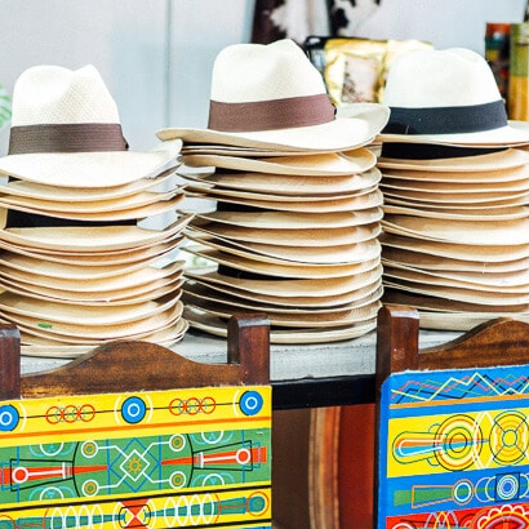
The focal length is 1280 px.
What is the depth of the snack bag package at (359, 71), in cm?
461.3
